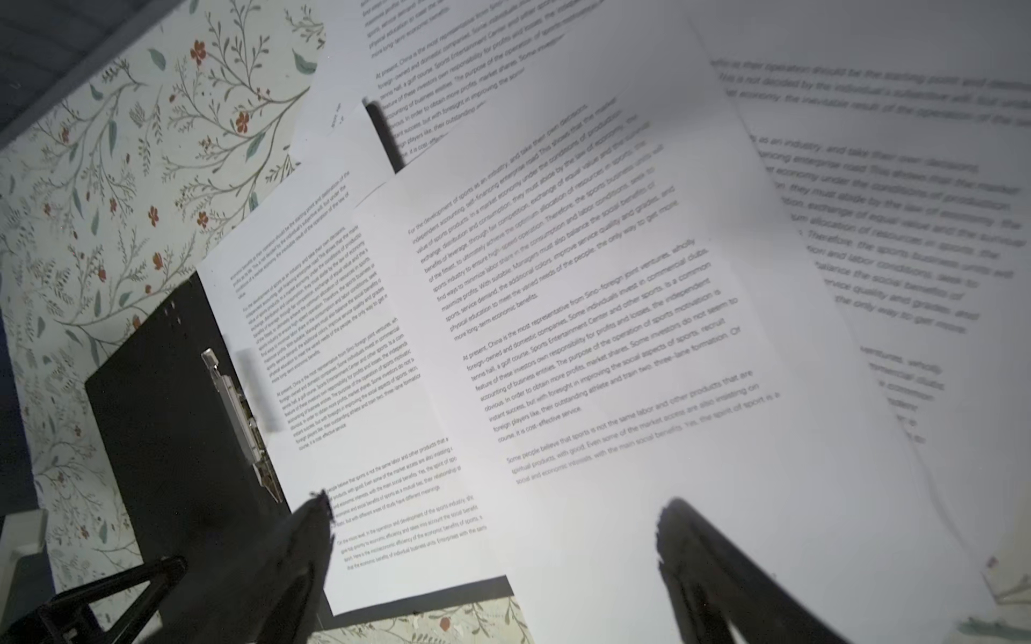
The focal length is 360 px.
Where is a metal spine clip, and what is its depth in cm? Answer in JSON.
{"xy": [245, 425], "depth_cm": 31.6}
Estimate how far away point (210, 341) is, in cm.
32.4
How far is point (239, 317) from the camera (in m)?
0.31
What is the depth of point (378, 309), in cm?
25.0
